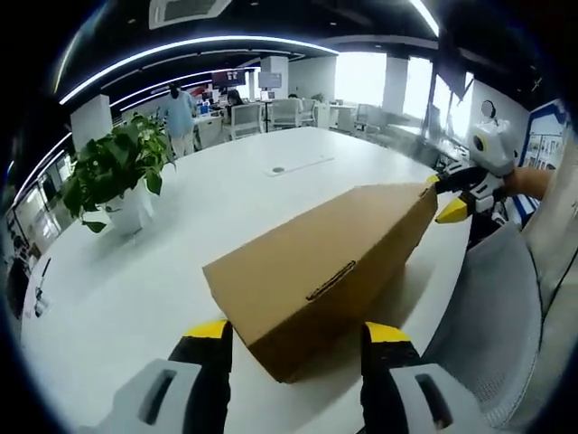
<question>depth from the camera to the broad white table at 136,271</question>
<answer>Roughly 11.6 inches.</answer>
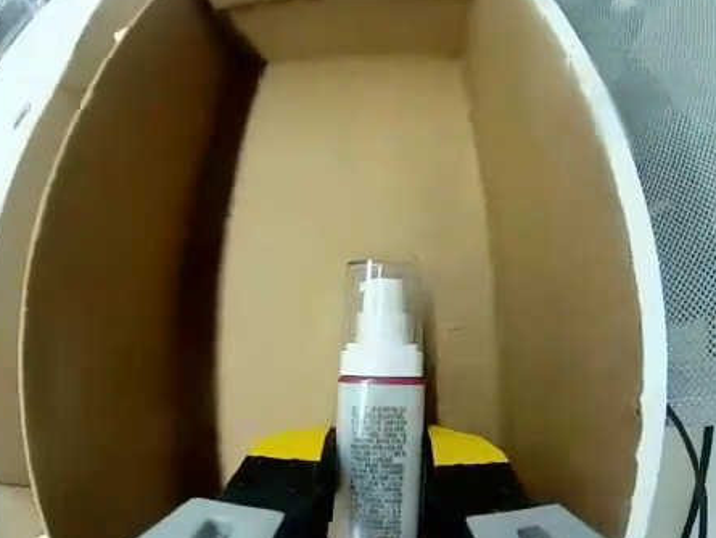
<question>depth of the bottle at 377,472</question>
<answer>Roughly 3.5 inches.</answer>
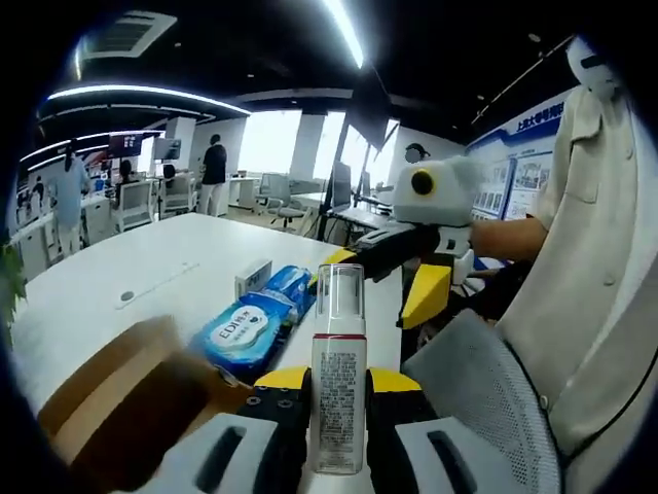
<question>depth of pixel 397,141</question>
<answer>Roughly 138.0 inches.</answer>
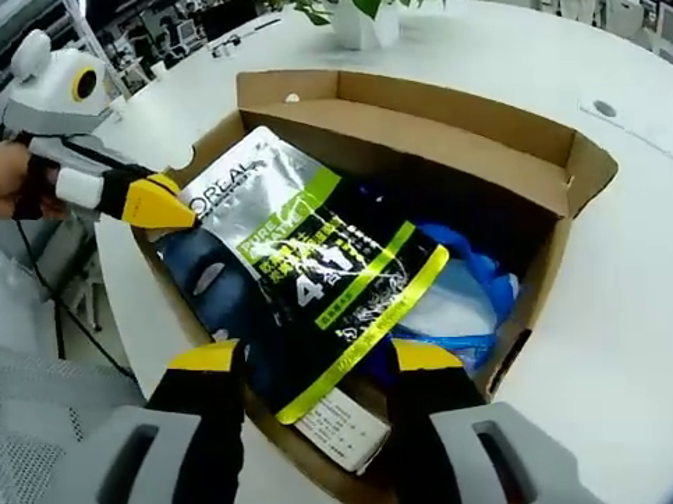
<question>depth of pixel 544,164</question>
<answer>Roughly 7.8 inches.</answer>
